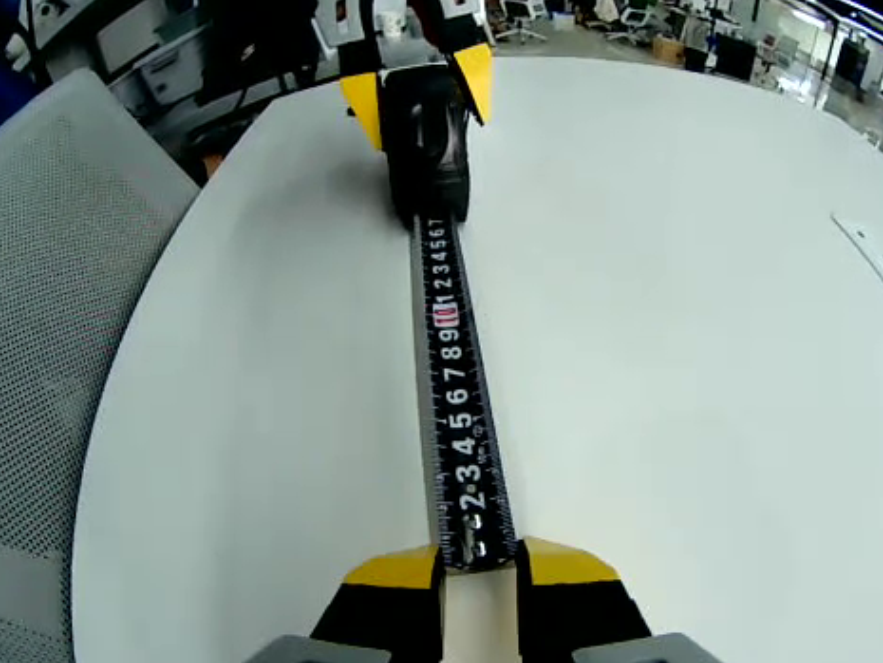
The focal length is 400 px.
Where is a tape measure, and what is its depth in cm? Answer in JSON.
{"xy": [464, 468], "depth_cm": 12.7}
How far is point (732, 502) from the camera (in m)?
0.128
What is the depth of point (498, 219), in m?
0.229
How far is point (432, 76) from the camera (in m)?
0.178
